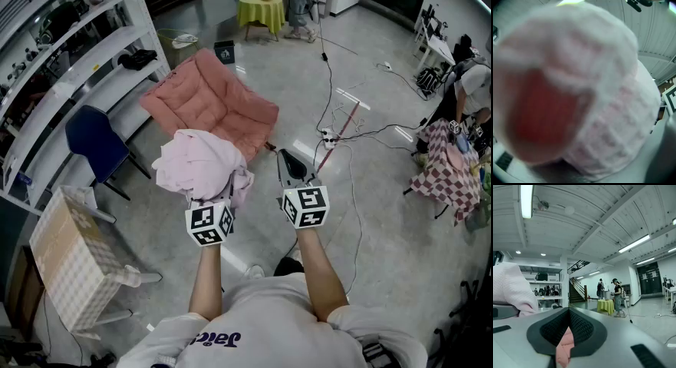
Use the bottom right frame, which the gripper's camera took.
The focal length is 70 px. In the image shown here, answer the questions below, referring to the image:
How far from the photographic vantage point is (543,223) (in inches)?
47.47

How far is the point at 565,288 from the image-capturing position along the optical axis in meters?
2.125

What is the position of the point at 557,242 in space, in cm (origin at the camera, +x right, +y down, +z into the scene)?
(-91.7, -122.4, 205.9)

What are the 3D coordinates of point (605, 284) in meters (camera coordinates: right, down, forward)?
(1.583, 0.562, 4.933)

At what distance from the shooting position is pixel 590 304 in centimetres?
365.8

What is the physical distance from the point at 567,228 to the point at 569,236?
0.335 metres

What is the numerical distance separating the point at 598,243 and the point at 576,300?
388.0cm

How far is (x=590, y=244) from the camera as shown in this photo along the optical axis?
2.438 m

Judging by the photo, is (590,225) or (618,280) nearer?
(590,225)

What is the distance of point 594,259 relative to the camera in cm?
345.1

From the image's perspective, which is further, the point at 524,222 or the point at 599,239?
the point at 599,239

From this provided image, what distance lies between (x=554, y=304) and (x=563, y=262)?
159.1 centimetres

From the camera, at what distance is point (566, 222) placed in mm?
1356

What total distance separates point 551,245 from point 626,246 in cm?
269.8

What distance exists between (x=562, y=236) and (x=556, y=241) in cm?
33.7

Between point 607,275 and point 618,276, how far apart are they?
78.6cm

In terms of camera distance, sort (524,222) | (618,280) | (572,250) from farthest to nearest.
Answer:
(618,280) → (572,250) → (524,222)

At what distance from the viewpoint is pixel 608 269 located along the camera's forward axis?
485.4 cm

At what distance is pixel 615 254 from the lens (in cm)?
321.8

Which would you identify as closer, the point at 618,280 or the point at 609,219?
the point at 609,219

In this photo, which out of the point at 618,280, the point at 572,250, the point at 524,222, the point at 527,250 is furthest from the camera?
the point at 618,280

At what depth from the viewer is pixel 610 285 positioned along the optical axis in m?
4.664

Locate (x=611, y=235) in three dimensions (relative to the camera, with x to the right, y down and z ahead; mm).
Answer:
(946, -1358, 1997)
